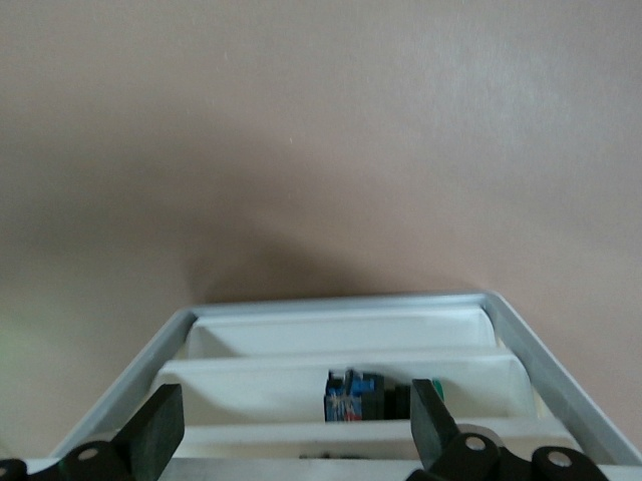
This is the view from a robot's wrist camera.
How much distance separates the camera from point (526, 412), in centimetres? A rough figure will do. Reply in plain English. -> From the viewpoint of this photo, point (526, 412) is 24 centimetres away.
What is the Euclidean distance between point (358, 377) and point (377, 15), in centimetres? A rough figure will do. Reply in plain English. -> A straight line from point (358, 377) to point (377, 15) would be 26 centimetres long.
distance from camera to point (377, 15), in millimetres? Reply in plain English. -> The z-distance from the camera to point (377, 15) is 276 millimetres.
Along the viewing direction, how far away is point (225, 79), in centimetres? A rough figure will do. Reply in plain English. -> The distance from the camera to point (225, 79) is 30 centimetres.
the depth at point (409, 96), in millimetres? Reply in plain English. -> Relative to the camera, point (409, 96) sits at a depth of 291 millimetres.
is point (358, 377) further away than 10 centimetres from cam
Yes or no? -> Yes
